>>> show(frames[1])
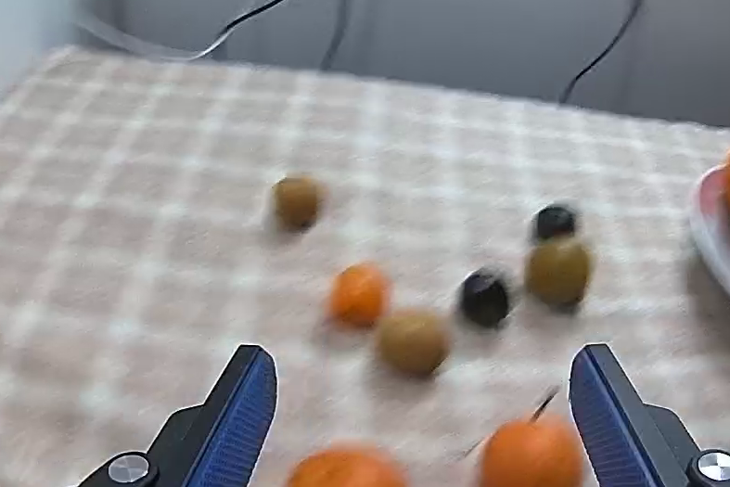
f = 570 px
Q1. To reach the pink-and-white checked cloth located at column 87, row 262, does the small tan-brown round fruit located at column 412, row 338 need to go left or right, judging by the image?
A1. left

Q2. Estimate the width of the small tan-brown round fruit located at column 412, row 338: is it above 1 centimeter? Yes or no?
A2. yes

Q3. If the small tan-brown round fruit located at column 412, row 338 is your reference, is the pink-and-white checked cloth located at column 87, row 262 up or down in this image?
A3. up

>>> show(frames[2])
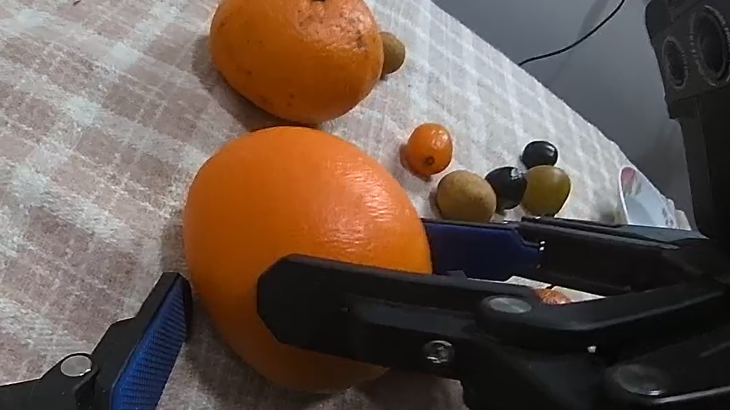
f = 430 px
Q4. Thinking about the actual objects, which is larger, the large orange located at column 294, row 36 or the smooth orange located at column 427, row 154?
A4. the large orange

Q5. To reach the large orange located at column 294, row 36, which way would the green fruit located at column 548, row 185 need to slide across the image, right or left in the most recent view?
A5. left

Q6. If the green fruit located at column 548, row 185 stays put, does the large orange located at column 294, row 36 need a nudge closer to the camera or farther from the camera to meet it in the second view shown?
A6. farther

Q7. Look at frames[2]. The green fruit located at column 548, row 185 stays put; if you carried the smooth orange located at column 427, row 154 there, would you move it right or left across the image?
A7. right

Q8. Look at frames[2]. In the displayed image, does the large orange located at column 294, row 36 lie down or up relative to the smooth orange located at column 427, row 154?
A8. up

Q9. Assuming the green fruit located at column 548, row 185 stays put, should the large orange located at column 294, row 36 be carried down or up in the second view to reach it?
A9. down

